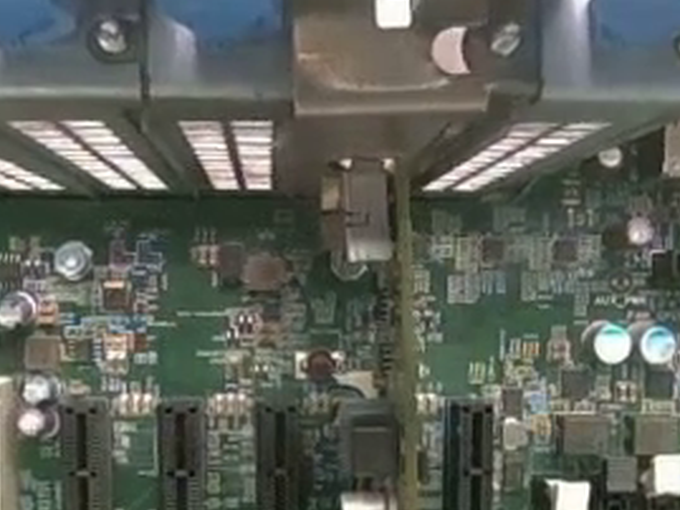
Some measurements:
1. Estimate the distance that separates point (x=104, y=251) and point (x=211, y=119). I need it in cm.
10.1
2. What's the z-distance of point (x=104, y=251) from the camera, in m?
0.211
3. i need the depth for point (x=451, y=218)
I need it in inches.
8.5
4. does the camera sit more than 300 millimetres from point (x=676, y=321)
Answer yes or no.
no
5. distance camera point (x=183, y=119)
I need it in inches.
4.6
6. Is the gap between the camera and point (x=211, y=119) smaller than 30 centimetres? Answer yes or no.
yes
